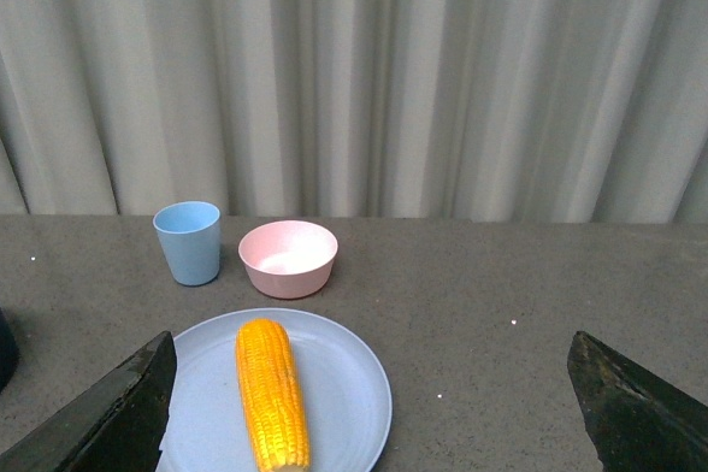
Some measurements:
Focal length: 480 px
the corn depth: 37.7 centimetres
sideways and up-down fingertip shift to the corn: Left by 4.9 centimetres / down by 23.1 centimetres
